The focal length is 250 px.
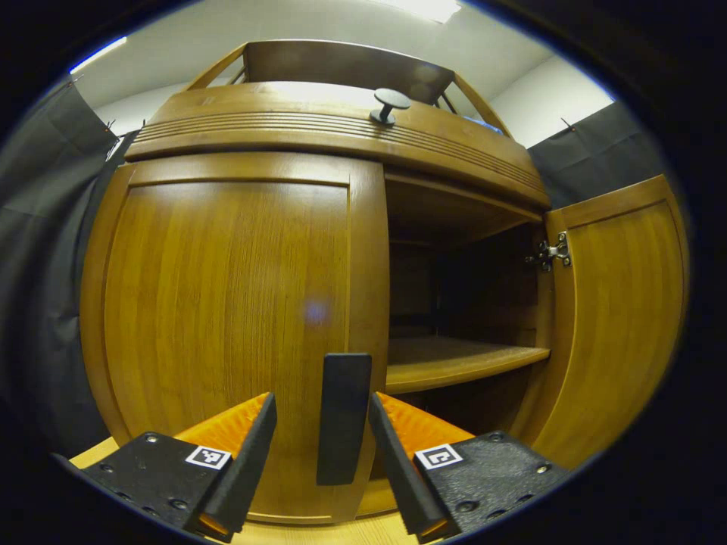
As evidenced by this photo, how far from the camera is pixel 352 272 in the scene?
0.584ft

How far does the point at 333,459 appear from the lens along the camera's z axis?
0.119 metres

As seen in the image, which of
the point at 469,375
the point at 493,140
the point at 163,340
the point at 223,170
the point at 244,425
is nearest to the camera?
the point at 244,425

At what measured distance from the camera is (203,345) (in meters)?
0.137

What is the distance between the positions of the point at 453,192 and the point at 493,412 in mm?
420

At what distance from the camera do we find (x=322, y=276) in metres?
0.172

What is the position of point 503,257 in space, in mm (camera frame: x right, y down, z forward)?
(254, -30, 384)

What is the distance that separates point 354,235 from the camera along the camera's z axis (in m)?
0.183

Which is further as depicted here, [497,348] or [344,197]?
[497,348]

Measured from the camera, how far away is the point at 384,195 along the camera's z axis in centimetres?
19.9

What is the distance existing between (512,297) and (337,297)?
1.094ft

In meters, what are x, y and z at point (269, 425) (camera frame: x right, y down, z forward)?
(-0.049, 0.099, 0.104)

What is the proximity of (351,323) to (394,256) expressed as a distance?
0.392 metres

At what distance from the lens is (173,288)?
13.6 cm

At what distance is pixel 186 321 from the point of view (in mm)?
136

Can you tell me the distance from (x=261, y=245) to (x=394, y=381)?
17.0 cm

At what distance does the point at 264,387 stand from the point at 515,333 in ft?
1.239

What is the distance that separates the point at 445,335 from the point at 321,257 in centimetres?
46.2

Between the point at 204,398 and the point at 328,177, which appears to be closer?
the point at 204,398

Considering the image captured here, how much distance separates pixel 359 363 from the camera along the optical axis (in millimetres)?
140

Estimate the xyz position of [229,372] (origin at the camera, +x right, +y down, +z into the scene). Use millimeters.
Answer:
(-92, 82, 140)

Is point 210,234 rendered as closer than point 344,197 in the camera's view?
Yes

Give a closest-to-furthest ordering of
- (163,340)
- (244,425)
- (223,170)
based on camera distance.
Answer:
(244,425), (163,340), (223,170)
